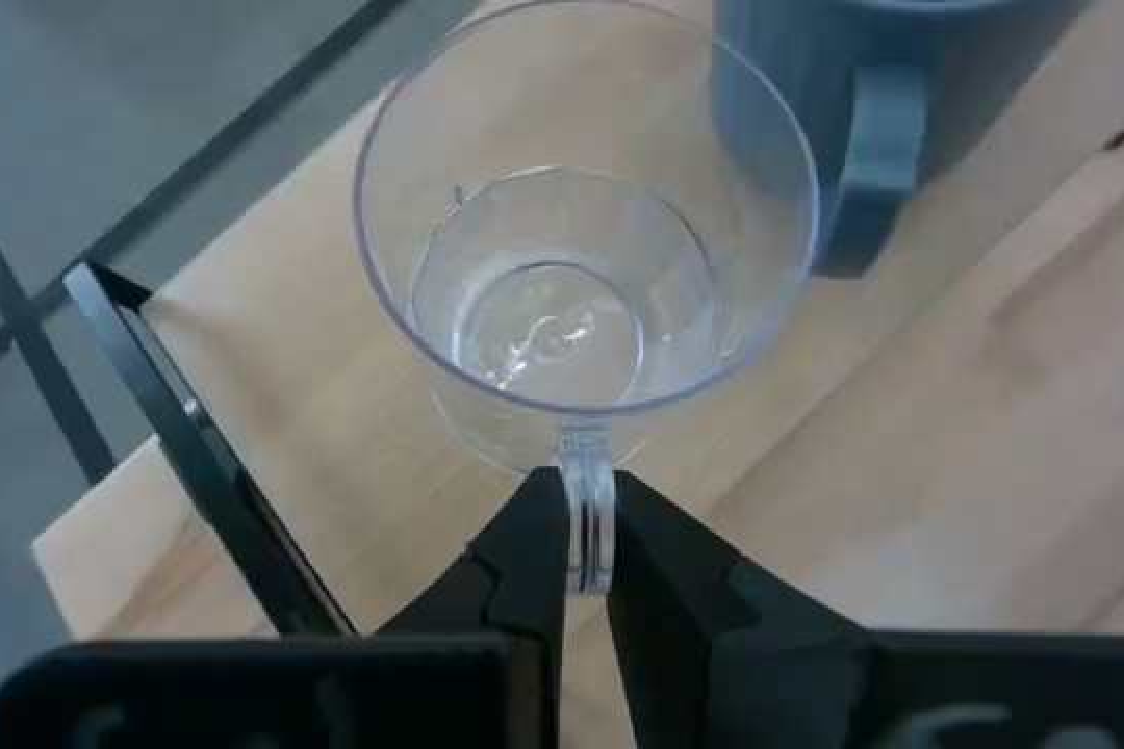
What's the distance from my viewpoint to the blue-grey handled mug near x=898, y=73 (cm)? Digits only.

14.0

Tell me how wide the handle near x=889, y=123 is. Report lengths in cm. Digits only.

1.5

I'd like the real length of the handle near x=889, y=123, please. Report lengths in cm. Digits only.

4.6

